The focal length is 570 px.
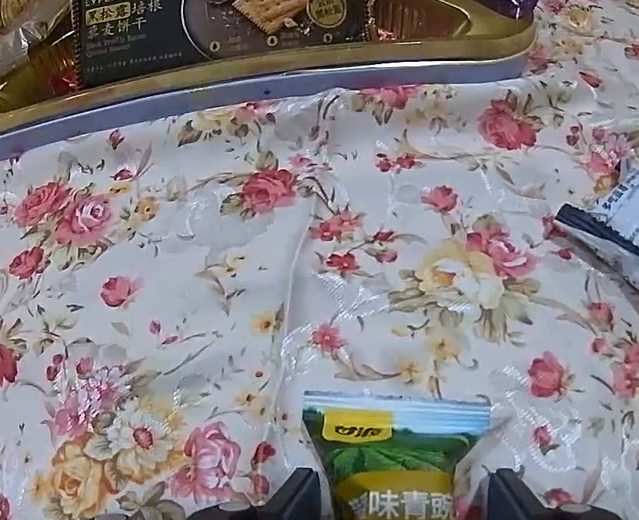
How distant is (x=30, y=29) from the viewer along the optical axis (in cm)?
23.8

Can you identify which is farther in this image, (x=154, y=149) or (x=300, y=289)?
(x=154, y=149)

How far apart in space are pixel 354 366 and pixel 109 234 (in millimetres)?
119

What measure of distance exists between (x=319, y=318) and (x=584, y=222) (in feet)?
0.339

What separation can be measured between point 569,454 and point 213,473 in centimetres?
11.3

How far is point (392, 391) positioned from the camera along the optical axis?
0.582 ft

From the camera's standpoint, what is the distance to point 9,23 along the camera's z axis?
278mm

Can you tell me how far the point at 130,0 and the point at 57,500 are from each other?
206 mm

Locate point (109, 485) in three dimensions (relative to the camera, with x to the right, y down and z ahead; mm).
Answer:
(-70, 69, 164)

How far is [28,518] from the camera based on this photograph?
15.9 centimetres

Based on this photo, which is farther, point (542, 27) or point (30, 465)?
point (542, 27)

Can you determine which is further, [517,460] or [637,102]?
[637,102]

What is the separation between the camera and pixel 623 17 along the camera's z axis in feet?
1.009

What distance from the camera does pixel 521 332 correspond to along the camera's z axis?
0.609 ft

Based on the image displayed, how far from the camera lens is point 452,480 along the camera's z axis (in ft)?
0.445

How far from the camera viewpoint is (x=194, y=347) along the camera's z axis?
193mm

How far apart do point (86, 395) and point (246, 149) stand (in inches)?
4.78

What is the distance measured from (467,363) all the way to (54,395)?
0.144 m

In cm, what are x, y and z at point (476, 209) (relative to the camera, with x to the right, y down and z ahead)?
(6.1, -2.1, 21.9)

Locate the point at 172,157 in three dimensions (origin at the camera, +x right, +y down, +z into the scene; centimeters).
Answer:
(-6.6, -4.6, 24.6)

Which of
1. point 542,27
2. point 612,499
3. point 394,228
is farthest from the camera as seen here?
point 542,27

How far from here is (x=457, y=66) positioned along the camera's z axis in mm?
236

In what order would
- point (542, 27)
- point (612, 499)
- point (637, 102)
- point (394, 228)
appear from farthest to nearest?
point (542, 27) → point (637, 102) → point (394, 228) → point (612, 499)
